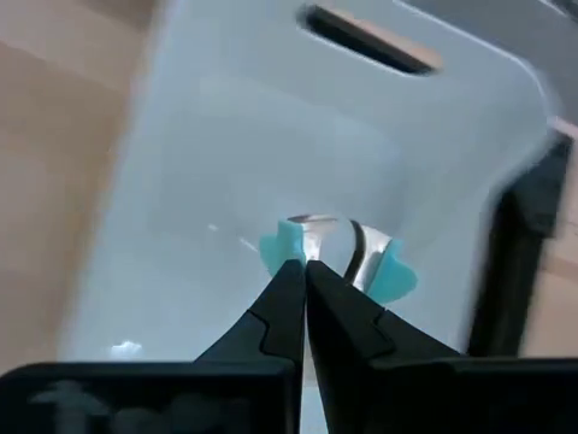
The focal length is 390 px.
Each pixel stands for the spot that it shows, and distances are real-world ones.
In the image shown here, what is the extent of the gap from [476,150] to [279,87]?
0.098 metres

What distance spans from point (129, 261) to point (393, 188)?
0.463ft

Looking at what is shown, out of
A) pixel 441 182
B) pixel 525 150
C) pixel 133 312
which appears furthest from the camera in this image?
pixel 441 182

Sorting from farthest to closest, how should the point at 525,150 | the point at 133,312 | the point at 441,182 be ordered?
the point at 441,182 → the point at 133,312 → the point at 525,150

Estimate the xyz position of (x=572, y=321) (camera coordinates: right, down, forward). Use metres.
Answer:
(0.184, 0.068, 0.259)

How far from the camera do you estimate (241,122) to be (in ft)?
0.637

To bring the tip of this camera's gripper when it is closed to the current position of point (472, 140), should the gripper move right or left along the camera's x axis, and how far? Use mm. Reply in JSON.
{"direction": "right", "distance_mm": 75}

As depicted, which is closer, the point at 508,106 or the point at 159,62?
the point at 508,106

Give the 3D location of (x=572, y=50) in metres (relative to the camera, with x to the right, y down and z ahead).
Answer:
(0.197, -0.116, 0.277)

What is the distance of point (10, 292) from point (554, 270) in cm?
30.4

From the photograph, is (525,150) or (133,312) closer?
(525,150)

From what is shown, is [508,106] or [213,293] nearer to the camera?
[508,106]

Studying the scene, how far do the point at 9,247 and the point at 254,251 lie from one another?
10.7 cm

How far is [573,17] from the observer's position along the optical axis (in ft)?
0.937

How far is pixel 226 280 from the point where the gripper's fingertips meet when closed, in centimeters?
8.8

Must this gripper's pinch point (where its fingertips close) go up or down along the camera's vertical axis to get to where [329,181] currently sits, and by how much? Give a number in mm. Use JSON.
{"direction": "up", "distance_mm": 37}

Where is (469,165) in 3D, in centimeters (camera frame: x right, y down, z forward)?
(8.2, -2.3, 18.0)

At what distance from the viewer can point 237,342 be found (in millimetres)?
63

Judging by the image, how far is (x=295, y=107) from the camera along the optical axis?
203 mm

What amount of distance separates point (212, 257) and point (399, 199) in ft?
0.348

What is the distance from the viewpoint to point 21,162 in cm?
16.3

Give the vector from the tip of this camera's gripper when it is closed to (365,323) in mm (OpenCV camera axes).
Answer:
(7, 1, -39)

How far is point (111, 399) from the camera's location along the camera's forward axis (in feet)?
0.108

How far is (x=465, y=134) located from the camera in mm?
179

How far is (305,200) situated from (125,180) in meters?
0.088

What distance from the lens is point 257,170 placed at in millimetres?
196

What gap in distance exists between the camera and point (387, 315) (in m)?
0.075
